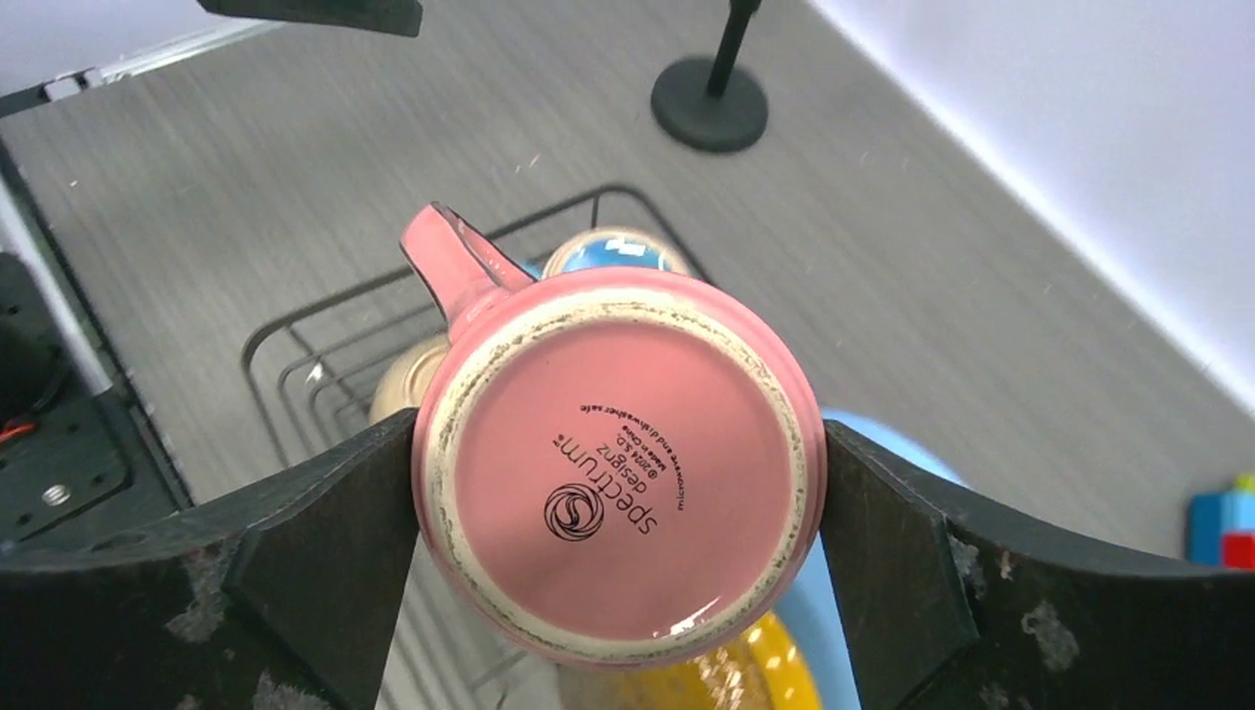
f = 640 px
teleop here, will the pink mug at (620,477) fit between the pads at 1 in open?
nope
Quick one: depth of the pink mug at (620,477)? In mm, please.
Close to 119 mm.
